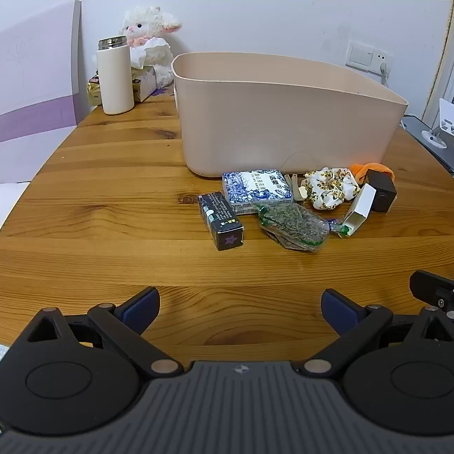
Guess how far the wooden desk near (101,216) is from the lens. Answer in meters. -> 0.241 meters
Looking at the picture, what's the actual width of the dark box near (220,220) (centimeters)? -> 2.6 centimeters
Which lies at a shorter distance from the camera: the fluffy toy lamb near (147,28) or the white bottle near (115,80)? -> The white bottle
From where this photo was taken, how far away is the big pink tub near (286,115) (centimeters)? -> 23.6 centimeters
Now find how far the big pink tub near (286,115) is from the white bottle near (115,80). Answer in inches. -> 13.7 inches
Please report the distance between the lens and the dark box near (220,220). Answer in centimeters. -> 21.4 centimeters
